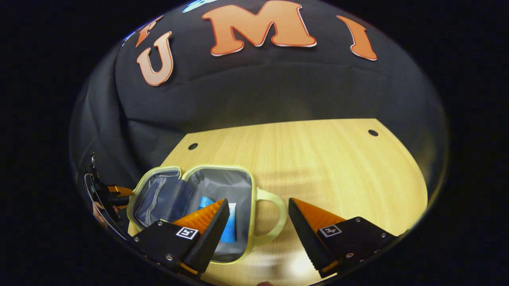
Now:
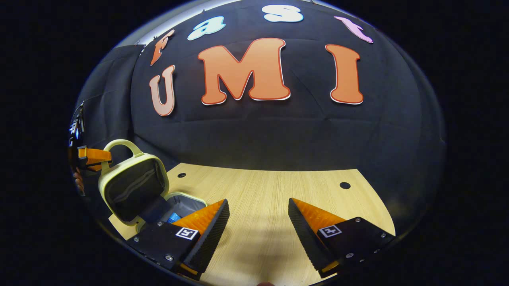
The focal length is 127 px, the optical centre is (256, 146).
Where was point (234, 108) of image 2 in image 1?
[253, 56]
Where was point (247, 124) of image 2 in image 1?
[270, 71]
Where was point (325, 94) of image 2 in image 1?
[347, 47]
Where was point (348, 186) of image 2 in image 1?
[376, 133]
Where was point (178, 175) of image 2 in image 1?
[188, 148]
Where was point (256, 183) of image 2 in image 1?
[287, 137]
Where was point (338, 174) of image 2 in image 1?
[363, 122]
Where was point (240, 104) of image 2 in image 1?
[261, 50]
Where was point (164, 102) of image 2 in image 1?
[158, 70]
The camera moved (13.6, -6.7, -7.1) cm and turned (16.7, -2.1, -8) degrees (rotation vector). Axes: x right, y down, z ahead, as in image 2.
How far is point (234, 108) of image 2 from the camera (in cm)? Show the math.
Match in image 1: (253, 56)
Lens distortion: too large to triangulate
Depth by eye: about 48.8 cm
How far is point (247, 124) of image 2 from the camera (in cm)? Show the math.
Match in image 1: (270, 71)
Lens distortion: too large to triangulate
Depth by eye: about 51.4 cm
